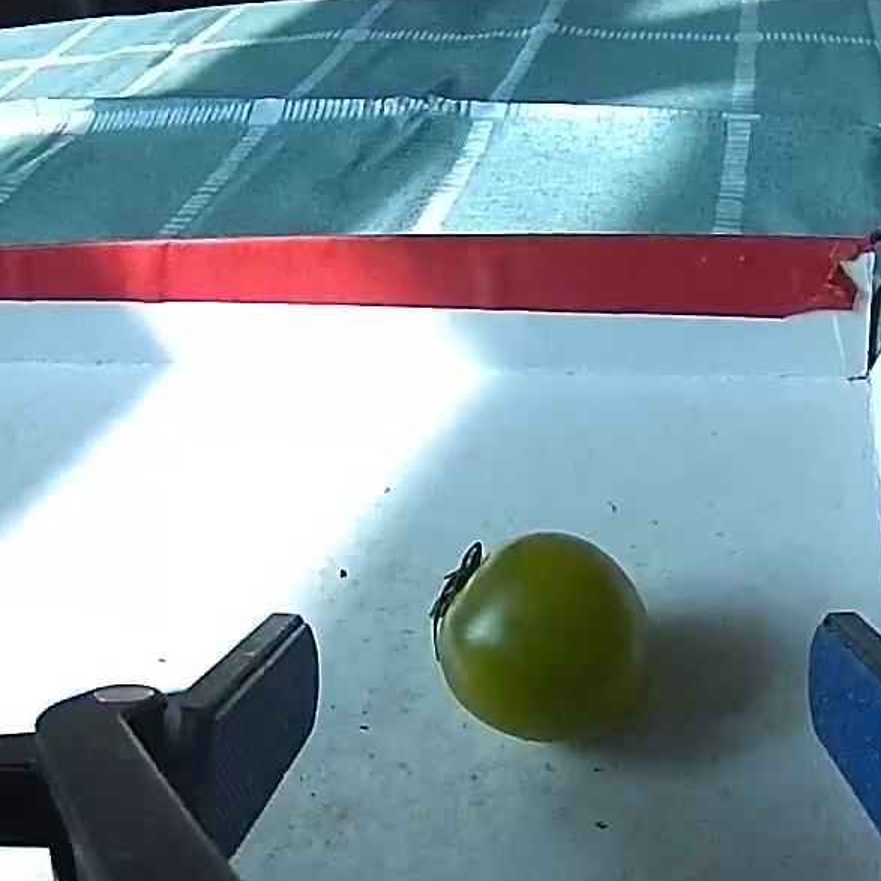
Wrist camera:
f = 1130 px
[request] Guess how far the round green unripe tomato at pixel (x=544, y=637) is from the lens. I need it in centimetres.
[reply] 17.5 cm
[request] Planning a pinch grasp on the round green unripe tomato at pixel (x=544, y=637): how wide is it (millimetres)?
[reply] 35 mm
